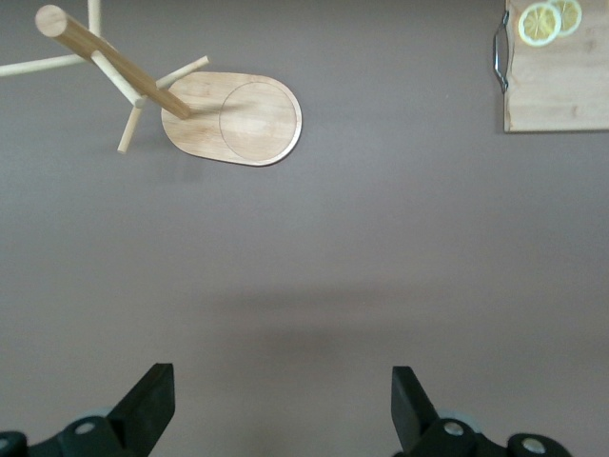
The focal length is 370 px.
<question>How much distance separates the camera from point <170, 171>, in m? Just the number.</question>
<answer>0.588</answer>
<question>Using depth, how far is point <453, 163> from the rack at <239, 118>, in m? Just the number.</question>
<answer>0.341</answer>
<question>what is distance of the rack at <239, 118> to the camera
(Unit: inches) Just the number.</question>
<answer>22.6</answer>
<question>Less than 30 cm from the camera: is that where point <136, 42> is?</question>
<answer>No</answer>
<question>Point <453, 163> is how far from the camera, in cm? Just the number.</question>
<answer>57.3</answer>
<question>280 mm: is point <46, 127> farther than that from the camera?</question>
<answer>Yes</answer>
